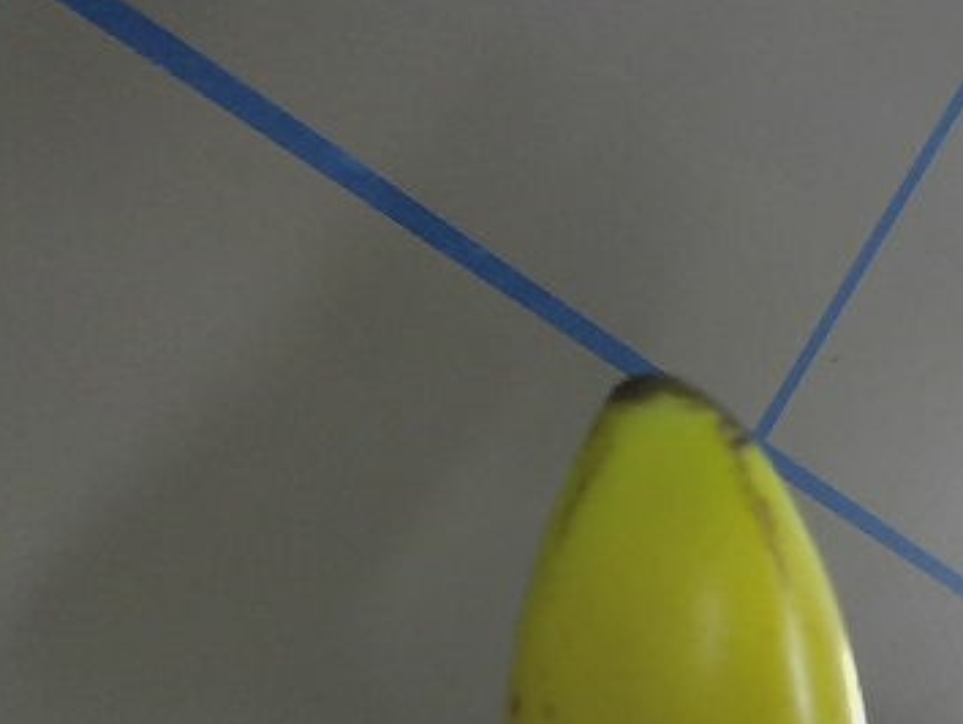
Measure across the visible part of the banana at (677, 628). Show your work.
True span ≈ 3.5 cm
Opposite edges: (520, 628), (844, 628)
Span in pixels = 844 − 520 = 324 px
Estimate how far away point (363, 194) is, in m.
0.424
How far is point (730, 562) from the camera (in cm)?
12.7
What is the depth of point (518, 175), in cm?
46.3
